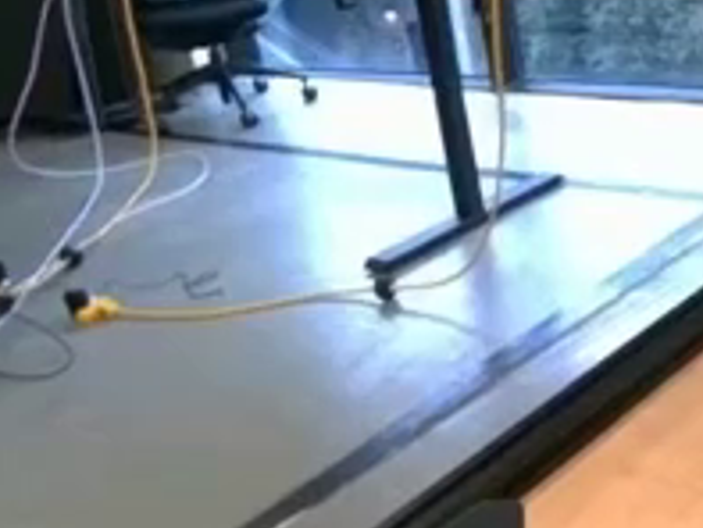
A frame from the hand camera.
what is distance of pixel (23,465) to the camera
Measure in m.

Close to 2.461 m.

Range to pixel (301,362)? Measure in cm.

Depth: 265.7 cm.

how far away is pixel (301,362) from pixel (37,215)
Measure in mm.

Straight line: 1638 mm.

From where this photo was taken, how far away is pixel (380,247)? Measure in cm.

Pixel (380,247) sits about 323.6 cm away.

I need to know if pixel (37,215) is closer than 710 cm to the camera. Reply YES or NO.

YES

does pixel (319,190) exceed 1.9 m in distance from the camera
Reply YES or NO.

YES

